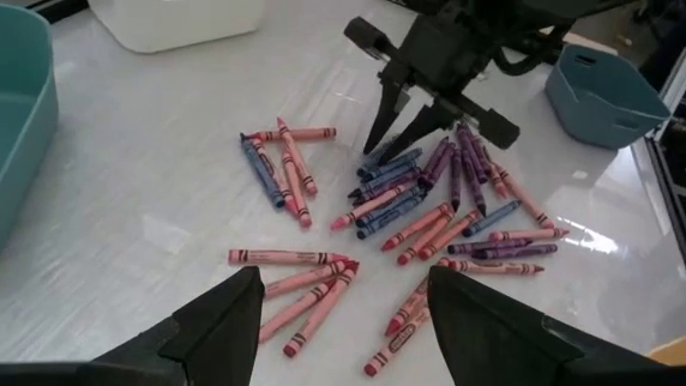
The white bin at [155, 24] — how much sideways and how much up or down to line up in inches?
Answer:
7.1 left / 4.4 up
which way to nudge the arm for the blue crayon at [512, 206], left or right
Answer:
right
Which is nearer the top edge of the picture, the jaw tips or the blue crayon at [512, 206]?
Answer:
the blue crayon at [512, 206]
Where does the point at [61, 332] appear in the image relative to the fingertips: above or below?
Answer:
below
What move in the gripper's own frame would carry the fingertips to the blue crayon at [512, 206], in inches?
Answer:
8.0 right / 2.8 down / 11.4 forward
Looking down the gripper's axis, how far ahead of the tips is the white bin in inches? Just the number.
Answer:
14.7
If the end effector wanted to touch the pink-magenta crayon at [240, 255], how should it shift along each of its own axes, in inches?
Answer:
2.5 left / 2.9 down / 6.9 forward
